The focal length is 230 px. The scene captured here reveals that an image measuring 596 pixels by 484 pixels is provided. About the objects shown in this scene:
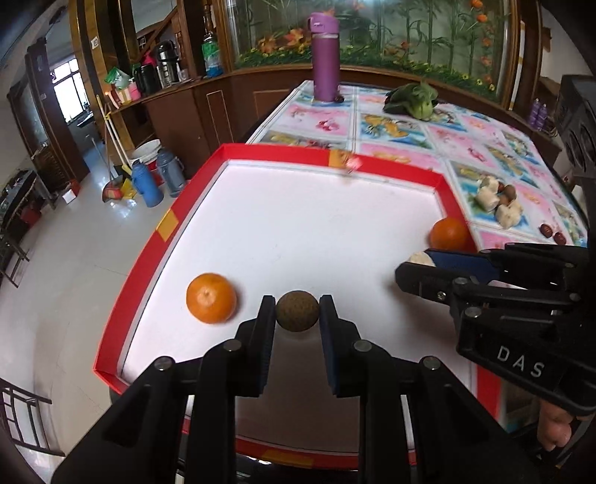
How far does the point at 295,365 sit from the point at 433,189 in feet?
0.774

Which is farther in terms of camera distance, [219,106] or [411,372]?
[219,106]

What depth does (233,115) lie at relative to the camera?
1.291 meters

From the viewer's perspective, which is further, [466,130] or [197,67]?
[197,67]

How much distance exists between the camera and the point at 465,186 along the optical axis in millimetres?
246

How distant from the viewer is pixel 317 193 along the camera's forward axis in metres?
0.226

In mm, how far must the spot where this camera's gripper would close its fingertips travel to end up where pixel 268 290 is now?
35

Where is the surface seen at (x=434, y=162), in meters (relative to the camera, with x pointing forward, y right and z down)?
(0.279, 0.206, -0.123)

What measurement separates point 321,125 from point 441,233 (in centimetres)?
29.0

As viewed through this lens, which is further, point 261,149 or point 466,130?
point 466,130

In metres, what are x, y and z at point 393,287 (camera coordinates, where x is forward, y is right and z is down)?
(0.159, 0.074, 0.032)

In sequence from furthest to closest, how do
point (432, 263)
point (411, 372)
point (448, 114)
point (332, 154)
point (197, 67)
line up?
point (197, 67) > point (448, 114) > point (332, 154) > point (432, 263) > point (411, 372)

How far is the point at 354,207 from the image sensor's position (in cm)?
21.4

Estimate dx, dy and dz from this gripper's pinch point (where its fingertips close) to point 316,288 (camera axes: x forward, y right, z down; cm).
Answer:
(3.0, 1.5, -0.4)

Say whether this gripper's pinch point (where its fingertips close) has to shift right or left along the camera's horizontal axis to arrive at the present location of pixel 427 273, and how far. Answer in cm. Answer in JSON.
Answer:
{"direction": "right", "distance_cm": 7.2}

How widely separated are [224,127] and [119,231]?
105.9 cm

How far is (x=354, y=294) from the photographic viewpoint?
15.7 cm

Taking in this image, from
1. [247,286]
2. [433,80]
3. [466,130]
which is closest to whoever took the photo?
[247,286]

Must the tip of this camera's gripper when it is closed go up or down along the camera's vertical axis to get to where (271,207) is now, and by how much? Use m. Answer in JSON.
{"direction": "up", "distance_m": 0.071}

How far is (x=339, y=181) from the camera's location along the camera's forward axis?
9.44 inches

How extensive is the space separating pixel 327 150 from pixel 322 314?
18.4cm

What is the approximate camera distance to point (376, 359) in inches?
2.72

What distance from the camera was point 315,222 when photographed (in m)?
0.201

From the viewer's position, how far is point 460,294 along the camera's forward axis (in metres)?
0.079

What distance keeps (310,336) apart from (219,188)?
179 mm

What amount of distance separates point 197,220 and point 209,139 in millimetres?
1396

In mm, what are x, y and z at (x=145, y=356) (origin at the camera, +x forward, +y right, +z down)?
(126, -110, 81)
